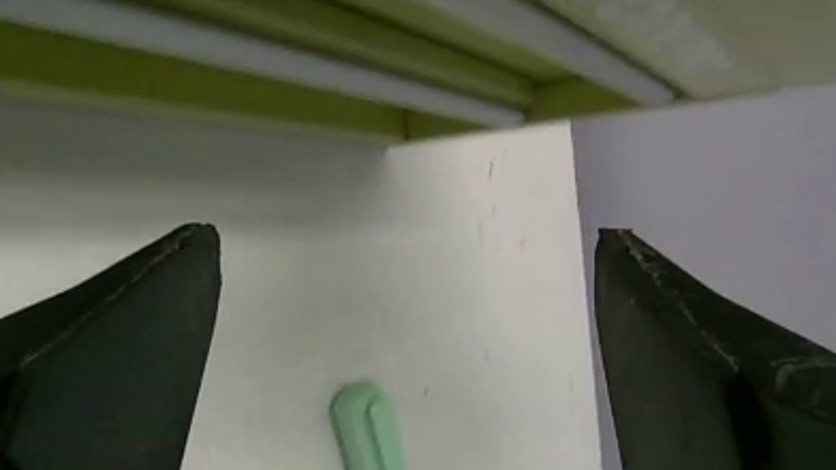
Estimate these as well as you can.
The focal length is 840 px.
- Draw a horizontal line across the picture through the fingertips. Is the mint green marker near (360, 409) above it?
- no
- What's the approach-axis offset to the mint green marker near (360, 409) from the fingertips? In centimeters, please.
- 5.0 cm
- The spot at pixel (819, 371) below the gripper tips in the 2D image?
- yes
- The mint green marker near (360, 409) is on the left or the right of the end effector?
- left
